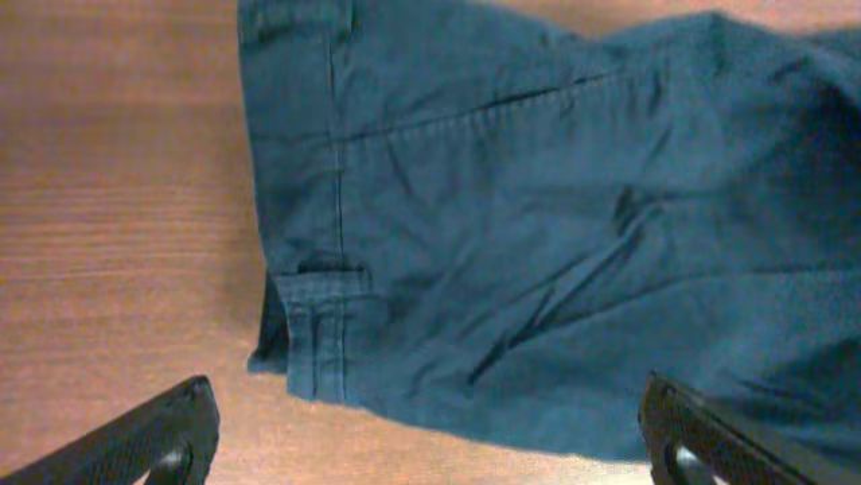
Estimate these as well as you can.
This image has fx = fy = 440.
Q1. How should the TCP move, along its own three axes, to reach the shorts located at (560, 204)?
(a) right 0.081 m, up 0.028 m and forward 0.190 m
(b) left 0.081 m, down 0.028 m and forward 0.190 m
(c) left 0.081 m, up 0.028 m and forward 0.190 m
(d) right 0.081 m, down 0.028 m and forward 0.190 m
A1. d

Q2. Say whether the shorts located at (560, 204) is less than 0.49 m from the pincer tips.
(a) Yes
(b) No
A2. a

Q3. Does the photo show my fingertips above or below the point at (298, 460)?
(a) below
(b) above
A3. b

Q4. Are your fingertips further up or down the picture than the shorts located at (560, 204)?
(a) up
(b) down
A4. b

